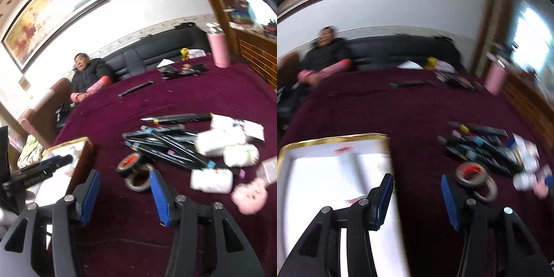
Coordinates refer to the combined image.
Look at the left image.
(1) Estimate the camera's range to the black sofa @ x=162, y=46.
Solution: 111.2cm
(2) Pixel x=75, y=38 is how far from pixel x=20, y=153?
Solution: 268.3cm
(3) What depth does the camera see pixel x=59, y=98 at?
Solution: 139.8cm
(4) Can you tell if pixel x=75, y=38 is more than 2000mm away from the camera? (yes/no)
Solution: no
